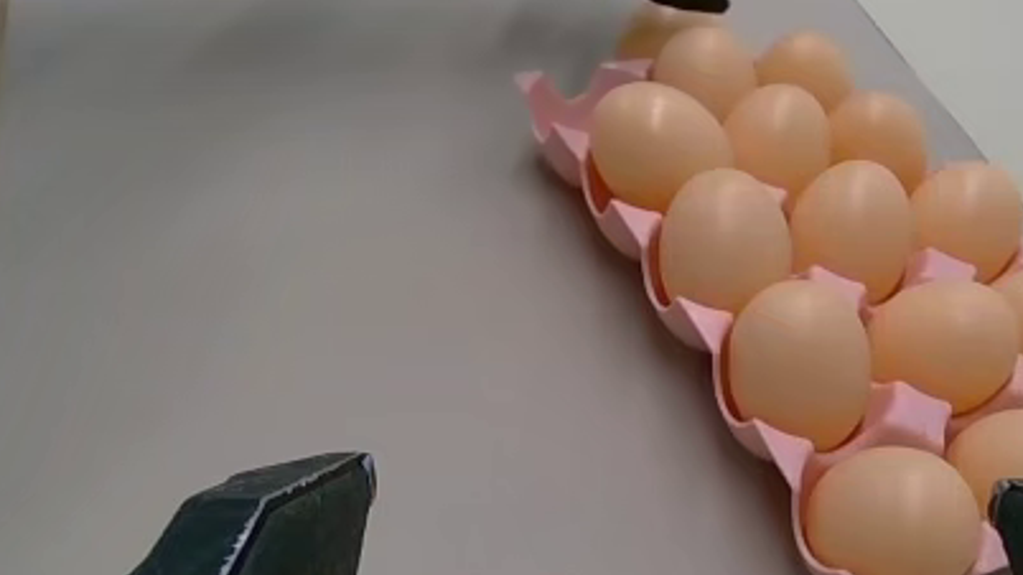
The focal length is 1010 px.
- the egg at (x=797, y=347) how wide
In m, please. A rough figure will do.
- 0.04 m
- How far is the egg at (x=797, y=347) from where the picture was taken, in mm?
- 266 mm
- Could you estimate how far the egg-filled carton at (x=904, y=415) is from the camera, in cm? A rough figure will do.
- 27 cm
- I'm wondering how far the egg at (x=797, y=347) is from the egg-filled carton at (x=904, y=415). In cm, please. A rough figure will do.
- 4 cm
